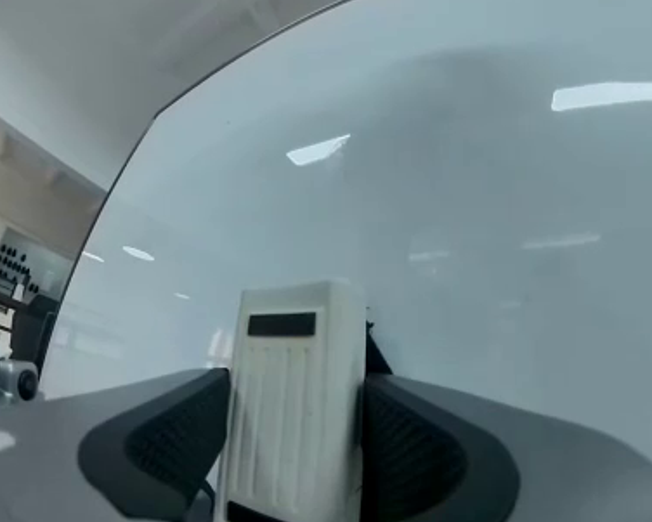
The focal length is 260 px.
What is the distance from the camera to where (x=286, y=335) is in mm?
94

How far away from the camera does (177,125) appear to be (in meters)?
0.427

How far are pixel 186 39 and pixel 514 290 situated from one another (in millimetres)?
2915

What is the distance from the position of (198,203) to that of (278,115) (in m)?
0.134

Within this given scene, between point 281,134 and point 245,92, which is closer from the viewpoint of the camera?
point 281,134

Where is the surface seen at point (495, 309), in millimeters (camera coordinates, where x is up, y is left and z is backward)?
(-24, -81, -116)

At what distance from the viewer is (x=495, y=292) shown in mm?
118

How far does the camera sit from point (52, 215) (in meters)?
3.911

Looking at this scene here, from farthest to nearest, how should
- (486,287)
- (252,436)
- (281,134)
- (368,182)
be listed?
1. (281,134)
2. (368,182)
3. (486,287)
4. (252,436)

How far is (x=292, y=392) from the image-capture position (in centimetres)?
8.6

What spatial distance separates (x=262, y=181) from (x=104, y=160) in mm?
2680

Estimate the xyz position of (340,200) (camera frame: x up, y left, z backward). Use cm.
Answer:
(4.3, -1.1, -18.3)

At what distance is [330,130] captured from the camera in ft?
0.698

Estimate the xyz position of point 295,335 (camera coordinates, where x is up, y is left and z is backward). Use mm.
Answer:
(-27, 11, -93)

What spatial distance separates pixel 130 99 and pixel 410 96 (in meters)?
3.012

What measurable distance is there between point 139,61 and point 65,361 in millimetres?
2990

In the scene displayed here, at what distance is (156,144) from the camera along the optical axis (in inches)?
17.56

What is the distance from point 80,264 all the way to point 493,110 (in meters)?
0.693

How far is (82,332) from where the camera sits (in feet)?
1.024

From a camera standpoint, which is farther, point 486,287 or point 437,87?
point 437,87

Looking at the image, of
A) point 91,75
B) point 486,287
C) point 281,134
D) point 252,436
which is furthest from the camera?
point 91,75

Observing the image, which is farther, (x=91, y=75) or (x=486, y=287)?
(x=91, y=75)

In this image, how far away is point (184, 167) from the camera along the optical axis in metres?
0.327
